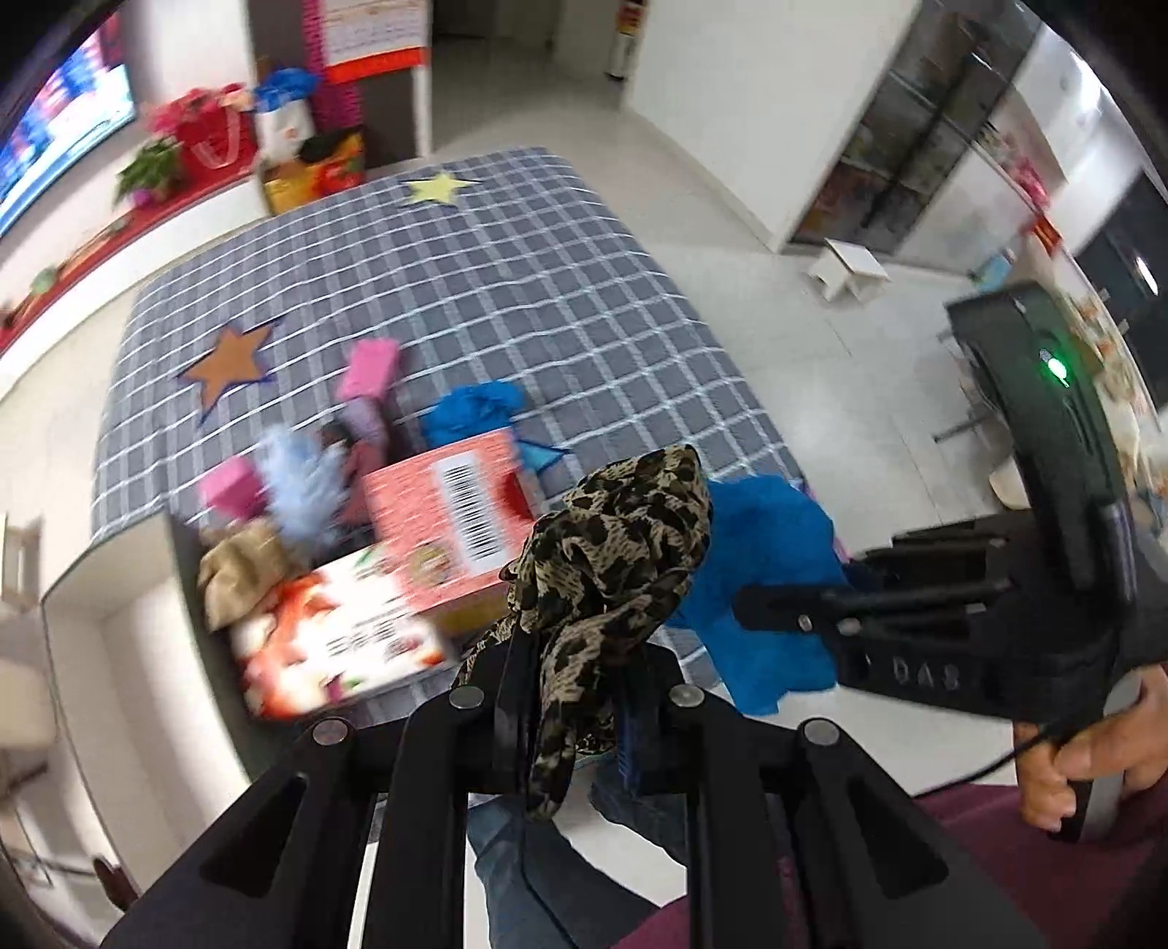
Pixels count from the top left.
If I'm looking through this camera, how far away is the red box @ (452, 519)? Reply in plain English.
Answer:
The red box @ (452, 519) has a depth from the camera of 21 centimetres.
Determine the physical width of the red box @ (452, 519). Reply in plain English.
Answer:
In reality, the red box @ (452, 519) is 7 centimetres wide.
